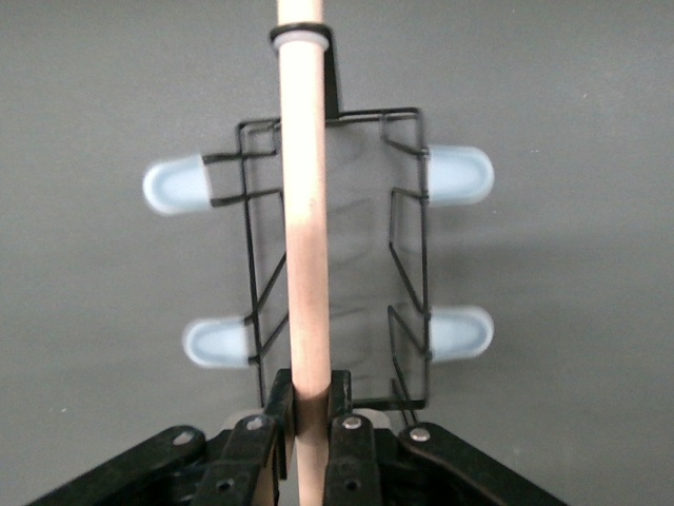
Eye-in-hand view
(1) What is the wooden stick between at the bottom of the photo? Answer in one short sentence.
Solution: The wooden stick is between the black gripper jaws.
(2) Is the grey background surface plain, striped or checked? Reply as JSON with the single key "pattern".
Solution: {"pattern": "plain"}
(3) The spot at pixel column 558, row 124 — depth in millimetres? Roughly is fine.
Solution: 302mm.
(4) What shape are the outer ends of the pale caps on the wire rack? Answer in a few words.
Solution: Rounded, like a dome
